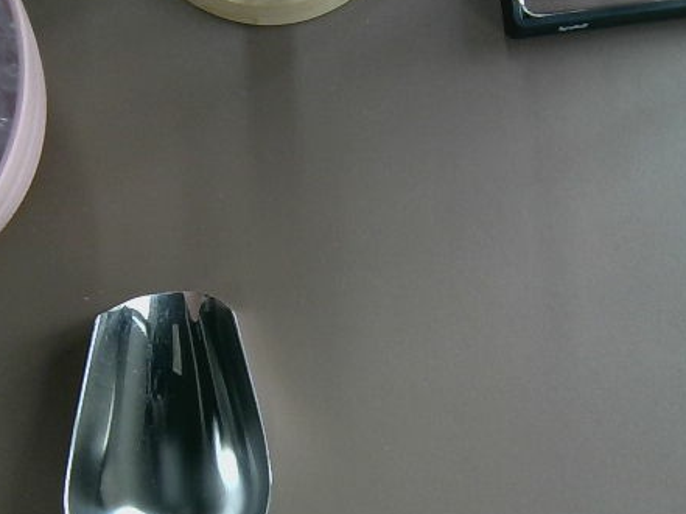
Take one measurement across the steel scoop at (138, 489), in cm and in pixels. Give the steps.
Actual span ~ 10.0 cm
Edge pixels: (64, 478), (269, 510)
Span in the image = sqrt((269 - 64)**2 + (510 - 478)**2) = 207 px
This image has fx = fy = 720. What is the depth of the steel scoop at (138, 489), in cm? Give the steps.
Distance = focal length * actual span / span in the image = 720 * 10.0 / 207 = 34.8 cm
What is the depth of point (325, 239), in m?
0.387
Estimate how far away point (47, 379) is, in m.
0.380
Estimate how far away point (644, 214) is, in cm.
39.3
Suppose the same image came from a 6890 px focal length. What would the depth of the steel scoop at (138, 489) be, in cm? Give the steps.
Distance = focal length * actual span / span in the image = 6890 * 10.0 / 207 = 332.9 cm
